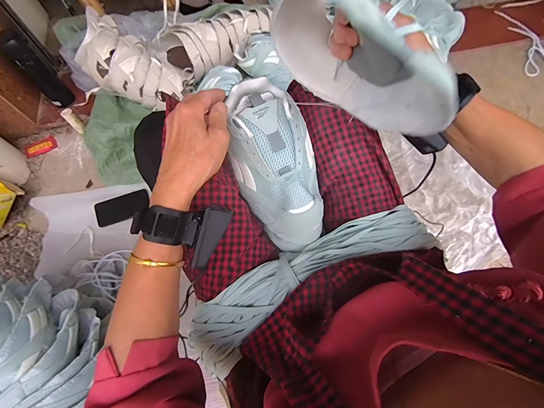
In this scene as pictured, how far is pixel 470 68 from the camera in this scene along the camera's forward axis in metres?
0.940

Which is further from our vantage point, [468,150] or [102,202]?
[102,202]

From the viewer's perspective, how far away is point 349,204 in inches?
15.62

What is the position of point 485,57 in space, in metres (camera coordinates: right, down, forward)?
(0.750, -0.515, 0.946)

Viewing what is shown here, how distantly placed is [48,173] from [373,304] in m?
1.003

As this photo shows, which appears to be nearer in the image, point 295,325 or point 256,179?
point 295,325

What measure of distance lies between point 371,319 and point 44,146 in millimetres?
1041

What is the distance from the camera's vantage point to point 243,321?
0.336 meters

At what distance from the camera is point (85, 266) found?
69.9 cm

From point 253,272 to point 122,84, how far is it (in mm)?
707

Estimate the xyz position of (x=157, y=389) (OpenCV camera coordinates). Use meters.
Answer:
(-0.101, 0.164, 0.239)

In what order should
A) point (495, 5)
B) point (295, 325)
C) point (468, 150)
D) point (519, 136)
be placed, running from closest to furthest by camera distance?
point (295, 325) → point (519, 136) → point (468, 150) → point (495, 5)

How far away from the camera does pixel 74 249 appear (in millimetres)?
781

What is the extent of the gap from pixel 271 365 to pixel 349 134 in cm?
29.8

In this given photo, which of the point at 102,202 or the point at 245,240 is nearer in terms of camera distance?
the point at 245,240

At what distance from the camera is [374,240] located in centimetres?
35.8

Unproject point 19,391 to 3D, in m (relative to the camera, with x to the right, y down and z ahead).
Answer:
(-0.363, 0.269, 0.388)

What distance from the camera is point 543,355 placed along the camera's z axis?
163 mm

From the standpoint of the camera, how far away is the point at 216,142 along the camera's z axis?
28.7 cm

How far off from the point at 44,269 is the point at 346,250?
0.869 metres

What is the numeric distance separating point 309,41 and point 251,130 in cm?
13.1

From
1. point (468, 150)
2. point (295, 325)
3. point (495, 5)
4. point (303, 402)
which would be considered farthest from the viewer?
point (495, 5)

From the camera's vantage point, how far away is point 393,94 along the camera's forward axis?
27.7 centimetres
